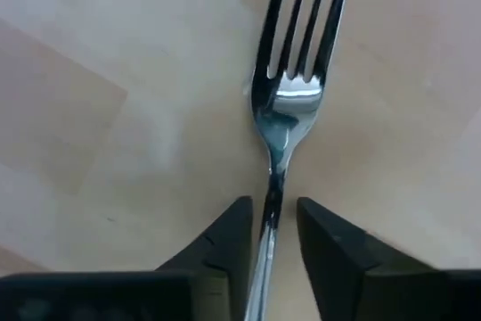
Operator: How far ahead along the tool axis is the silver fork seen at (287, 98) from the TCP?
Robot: approx. 7 mm
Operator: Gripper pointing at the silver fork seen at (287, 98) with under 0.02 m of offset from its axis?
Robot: no
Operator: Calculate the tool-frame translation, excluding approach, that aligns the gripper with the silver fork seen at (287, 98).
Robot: 1 mm to the right, 40 mm up
